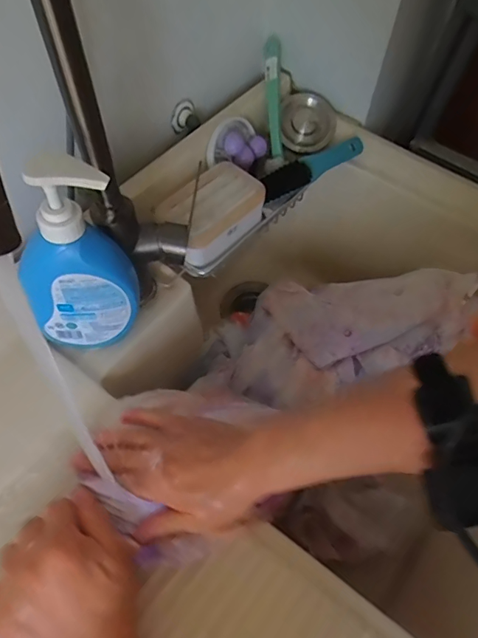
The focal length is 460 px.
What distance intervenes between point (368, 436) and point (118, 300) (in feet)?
0.828

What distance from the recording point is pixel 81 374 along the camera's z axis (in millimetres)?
468

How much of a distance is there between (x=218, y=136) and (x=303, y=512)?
0.470 meters

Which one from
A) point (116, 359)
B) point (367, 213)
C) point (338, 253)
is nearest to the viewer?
point (116, 359)

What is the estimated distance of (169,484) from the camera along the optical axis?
0.376 meters

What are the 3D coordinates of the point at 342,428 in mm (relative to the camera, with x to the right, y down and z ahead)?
(74, 78, 330)

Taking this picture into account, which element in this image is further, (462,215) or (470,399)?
(462,215)

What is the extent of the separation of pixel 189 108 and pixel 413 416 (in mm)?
484

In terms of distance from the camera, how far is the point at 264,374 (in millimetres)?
598

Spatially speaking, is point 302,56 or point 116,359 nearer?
point 116,359

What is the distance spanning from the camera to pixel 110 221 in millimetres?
416

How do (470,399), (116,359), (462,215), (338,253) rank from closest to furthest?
(470,399)
(116,359)
(462,215)
(338,253)

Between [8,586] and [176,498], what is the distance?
131 mm

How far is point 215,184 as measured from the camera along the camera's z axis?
564 mm

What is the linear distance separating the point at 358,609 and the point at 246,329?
1.168ft

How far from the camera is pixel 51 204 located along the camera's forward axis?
14.00 inches

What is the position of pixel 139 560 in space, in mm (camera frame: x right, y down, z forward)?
(-78, 188, 360)

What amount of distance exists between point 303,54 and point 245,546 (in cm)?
75.0

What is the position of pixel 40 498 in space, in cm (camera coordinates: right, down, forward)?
(-17.8, 16.1, 41.5)

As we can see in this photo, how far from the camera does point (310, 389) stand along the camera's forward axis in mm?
574

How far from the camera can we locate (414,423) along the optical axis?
0.306m

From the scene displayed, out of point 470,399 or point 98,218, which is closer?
point 470,399

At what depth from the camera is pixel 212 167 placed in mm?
584
